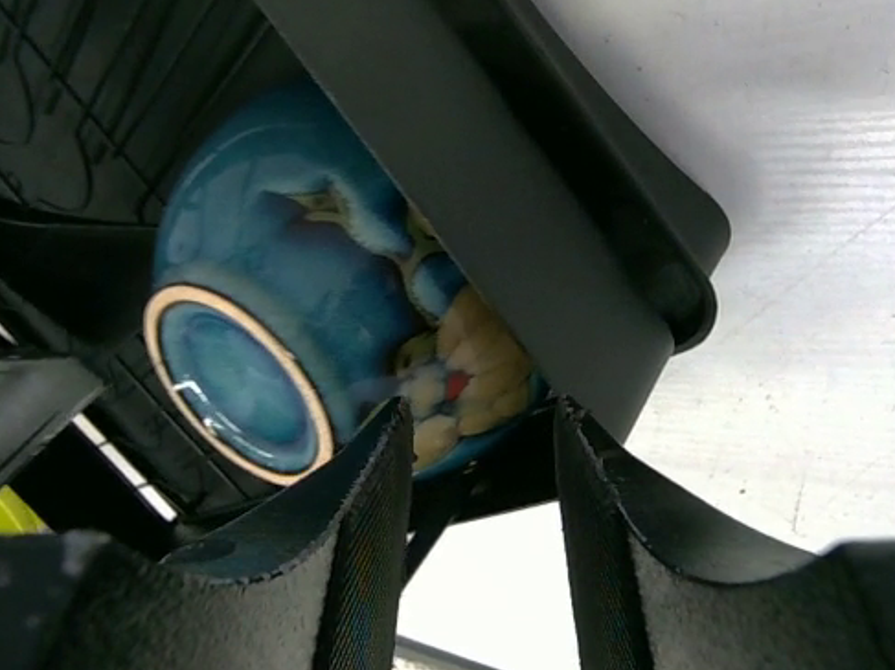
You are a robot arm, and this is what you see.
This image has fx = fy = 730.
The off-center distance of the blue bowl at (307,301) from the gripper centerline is 4.3 centimetres left.
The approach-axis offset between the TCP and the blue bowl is 2.9 centimetres.
